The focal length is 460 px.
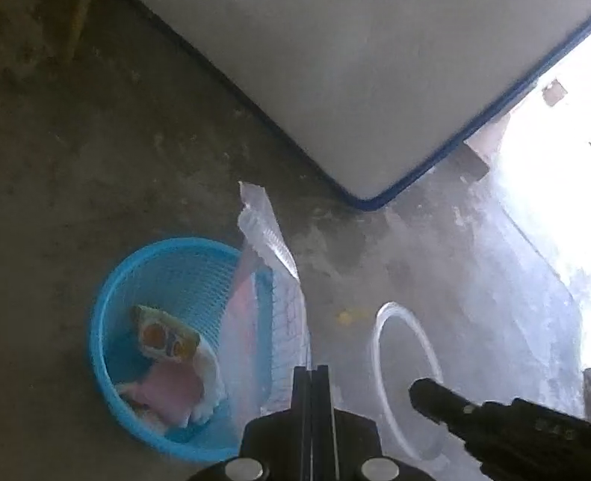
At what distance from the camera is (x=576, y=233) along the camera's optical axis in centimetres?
180.2

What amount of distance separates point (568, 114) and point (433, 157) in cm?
258.5

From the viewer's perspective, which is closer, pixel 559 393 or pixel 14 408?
pixel 14 408

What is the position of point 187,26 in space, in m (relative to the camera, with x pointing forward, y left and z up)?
(0.987, 0.257, 0.508)

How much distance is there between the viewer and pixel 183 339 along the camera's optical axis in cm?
58.6

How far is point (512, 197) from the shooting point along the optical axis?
61.52 inches

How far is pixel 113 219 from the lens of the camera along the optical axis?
28.56 inches

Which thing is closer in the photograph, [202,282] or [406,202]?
[202,282]

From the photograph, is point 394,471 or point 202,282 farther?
point 202,282

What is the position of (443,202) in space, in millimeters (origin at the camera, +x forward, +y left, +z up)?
(1263, -420, 112)

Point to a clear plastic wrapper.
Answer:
(270,280)

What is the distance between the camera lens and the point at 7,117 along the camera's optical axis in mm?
701

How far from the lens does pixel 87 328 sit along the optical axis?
61.5 centimetres

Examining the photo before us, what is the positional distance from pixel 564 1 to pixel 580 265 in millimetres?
1371

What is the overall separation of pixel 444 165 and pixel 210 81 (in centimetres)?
76.6

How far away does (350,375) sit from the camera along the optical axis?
0.808 meters

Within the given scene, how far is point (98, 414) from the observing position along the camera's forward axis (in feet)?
1.844

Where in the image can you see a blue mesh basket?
(132, 317)

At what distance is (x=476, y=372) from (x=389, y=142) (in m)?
0.564
